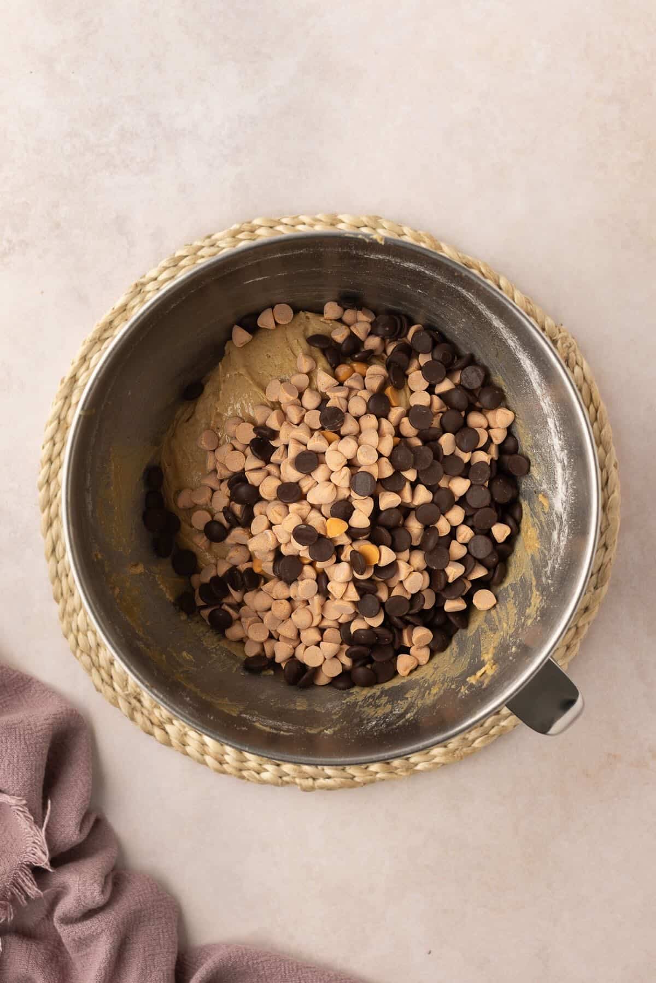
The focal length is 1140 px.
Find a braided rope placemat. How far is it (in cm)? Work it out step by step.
Pixel: (86, 628)
Edge pixels: (105, 695), (522, 294)
Apparent size = sqrt((522 - 105)^2 + (695 - 294)^2) = 579 px
Actual size ≈ 27.5 cm
Distance = focal length * actual size / apparent size = 1140 * 27.5 / 579 = 54.1 cm
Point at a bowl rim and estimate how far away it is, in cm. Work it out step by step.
Pixel: (564, 611)
Edge pixels: (77, 414), (584, 583)
Apparent size = sqrt((584 - 77)^2 + (583 - 414)^2) = 534 px
Actual size ≈ 22.1 cm
Distance = focal length * actual size / apparent size = 1140 * 22.1 / 534 = 47.2 cm
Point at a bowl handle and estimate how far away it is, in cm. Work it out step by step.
Pixel: (548, 701)
Edge pixels: (522, 723), (570, 680)
Apparent size = sqrt((570 - 522)^2 + (723 - 680)^2) = 64 px
Actual size ≈ 2.6 cm
Distance = focal length * actual size / apparent size = 1140 * 2.6 / 64 = 46.3 cm
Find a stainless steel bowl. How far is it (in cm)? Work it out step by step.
Pixel: (193, 645)
Edge pixels: (98, 366), (578, 700)
Apparent size = sqrt((578 - 98)^2 + (700 - 366)^2) = 585 px
Actual size ≈ 26.1 cm
Distance = focal length * actual size / apparent size = 1140 * 26.1 / 585 = 50.9 cm
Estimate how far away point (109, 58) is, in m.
0.557
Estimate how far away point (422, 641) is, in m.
0.531
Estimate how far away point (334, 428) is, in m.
0.536
